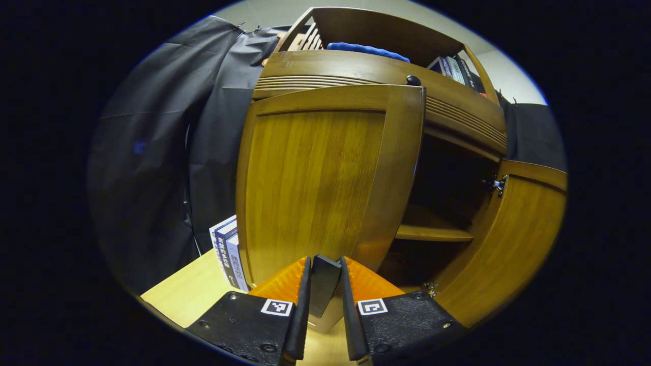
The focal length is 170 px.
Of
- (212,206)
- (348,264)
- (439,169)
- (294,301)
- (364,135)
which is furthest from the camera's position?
(212,206)

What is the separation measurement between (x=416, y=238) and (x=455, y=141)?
0.707 ft

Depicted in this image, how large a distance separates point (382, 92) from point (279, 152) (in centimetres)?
14.9

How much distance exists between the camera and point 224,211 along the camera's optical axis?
0.63 meters

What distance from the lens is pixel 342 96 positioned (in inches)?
5.62

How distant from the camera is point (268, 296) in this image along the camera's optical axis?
7.1 cm

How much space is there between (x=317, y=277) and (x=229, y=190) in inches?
25.19

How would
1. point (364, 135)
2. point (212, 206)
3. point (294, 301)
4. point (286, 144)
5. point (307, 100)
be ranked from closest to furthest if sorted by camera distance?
point (294, 301), point (364, 135), point (307, 100), point (286, 144), point (212, 206)

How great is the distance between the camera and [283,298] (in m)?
0.07

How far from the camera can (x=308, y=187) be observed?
18.4 cm

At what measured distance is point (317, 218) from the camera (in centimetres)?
18.3

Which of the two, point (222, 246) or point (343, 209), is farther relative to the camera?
point (222, 246)

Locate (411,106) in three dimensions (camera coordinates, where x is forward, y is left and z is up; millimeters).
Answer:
(108, -72, 75)

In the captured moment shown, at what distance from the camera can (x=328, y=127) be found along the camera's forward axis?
6.37 inches

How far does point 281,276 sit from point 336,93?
0.641 feet

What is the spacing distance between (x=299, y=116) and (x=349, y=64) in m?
0.15

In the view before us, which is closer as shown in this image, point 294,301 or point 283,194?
point 294,301

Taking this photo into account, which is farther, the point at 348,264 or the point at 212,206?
the point at 212,206

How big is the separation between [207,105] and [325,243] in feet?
2.29

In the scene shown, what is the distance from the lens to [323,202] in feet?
0.57

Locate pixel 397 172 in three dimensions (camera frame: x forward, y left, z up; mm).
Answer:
(127, -60, 12)

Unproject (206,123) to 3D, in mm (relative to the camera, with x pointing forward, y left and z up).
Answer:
(473, 469, 275)

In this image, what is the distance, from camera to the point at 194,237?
1.835ft
